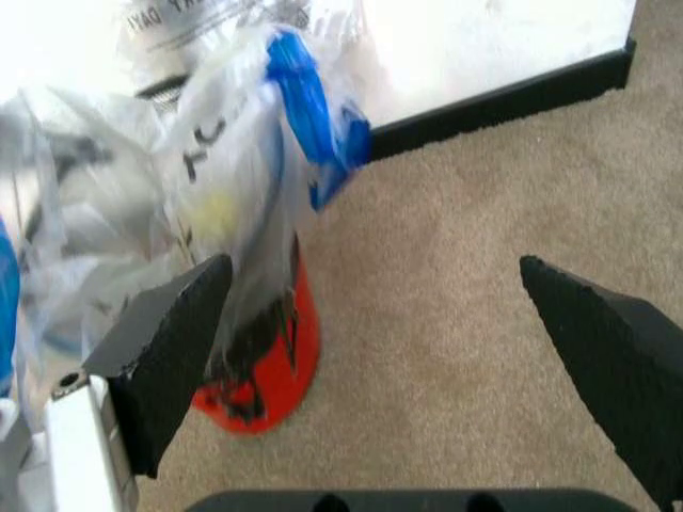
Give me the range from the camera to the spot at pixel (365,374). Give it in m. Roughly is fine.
0.46 meters.

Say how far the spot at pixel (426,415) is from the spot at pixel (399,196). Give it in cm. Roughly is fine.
27 centimeters.

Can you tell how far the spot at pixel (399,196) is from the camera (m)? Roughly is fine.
0.57 meters.

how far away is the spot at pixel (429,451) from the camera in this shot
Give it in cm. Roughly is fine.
39 centimeters.

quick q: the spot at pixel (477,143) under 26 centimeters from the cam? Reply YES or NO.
NO.

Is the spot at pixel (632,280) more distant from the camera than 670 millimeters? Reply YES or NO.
NO.

